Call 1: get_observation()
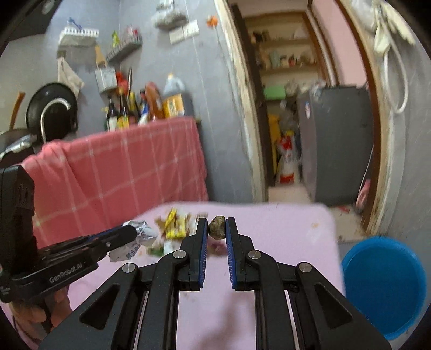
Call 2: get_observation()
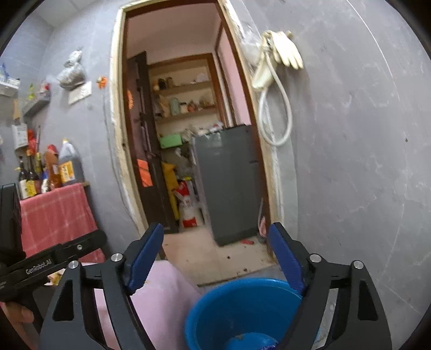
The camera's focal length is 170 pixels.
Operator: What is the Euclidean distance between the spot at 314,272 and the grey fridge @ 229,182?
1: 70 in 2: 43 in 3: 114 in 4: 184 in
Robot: 2
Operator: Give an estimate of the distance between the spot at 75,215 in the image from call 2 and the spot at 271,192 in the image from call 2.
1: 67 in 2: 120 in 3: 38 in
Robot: 3
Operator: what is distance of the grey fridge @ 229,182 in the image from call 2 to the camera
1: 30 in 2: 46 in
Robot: 2
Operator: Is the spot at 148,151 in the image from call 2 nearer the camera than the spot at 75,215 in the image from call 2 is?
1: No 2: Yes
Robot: 1
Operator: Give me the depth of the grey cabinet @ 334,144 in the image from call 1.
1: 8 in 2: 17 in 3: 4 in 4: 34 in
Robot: 4
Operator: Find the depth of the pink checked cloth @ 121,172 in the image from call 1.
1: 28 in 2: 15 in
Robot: 2
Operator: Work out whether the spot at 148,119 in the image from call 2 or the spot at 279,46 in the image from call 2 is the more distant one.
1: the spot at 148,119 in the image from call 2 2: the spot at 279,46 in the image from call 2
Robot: 1
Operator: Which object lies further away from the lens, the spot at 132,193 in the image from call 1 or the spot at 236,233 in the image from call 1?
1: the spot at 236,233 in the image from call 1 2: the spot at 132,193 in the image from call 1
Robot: 2
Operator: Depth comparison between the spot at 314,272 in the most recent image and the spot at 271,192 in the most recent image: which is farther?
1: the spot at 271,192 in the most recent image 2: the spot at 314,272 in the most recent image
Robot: 1
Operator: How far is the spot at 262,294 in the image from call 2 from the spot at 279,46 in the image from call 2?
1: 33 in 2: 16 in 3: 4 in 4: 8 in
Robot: 1
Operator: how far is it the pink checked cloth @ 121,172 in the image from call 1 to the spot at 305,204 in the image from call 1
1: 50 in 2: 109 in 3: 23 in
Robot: 1
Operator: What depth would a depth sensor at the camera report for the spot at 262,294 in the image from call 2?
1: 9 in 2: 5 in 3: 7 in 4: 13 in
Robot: 4
